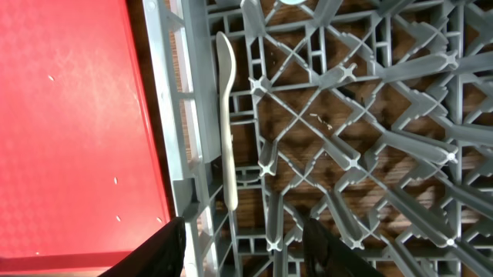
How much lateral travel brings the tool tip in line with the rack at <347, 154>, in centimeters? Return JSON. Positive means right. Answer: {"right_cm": 6.4}
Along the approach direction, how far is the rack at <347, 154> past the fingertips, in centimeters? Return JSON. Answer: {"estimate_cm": 6.6}
